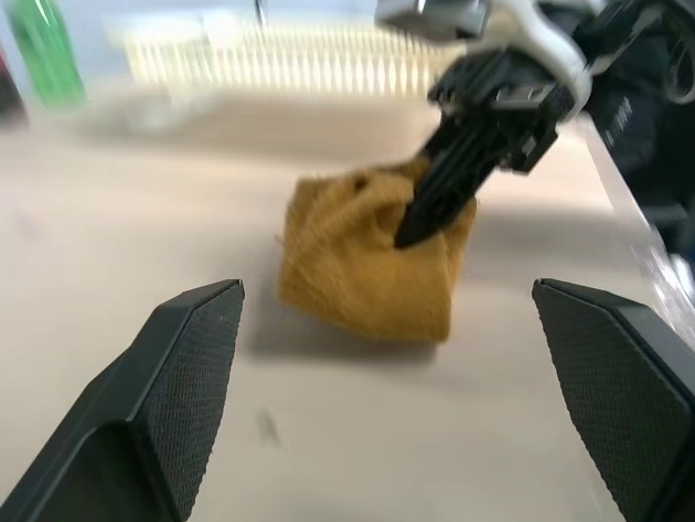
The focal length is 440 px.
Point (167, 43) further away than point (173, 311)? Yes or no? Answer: yes
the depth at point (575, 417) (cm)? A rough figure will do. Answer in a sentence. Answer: That's 8 cm.
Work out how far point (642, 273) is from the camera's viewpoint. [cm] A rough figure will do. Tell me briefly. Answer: Looks like 24 cm.
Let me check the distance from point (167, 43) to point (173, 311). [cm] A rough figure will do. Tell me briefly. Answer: ~37 cm
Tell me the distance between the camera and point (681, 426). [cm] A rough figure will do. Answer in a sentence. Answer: Its depth is about 6 cm.
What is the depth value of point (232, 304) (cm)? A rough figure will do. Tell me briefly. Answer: 10 cm, roughly.
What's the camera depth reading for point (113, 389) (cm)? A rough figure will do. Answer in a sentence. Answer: I'd say 6 cm.
